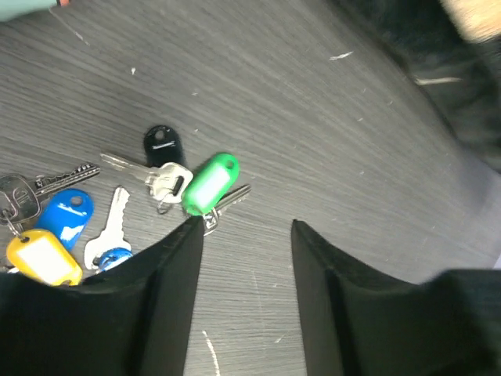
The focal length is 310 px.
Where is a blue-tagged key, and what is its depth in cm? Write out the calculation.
Location: (68, 211)
Opposite edges: (54, 234), (83, 191)
Size in the image = √((83 - 54)² + (234 - 191)²) = 52 px
True size ≈ 2.7 cm
Distance from the camera = focal length · true size / size in the image = 310 · 2.7 / 52 = 16.1 cm
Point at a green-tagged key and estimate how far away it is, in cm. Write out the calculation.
Location: (213, 182)
Opposite edges: (186, 212), (234, 157)
Size in the image = √((234 - 186)² + (212 - 157)²) = 73 px
True size ≈ 4.9 cm
Distance from the camera = focal length · true size / size in the image = 310 · 4.9 / 73 = 20.8 cm
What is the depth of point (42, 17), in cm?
13.7
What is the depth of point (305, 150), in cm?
25.1
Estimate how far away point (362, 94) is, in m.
0.267
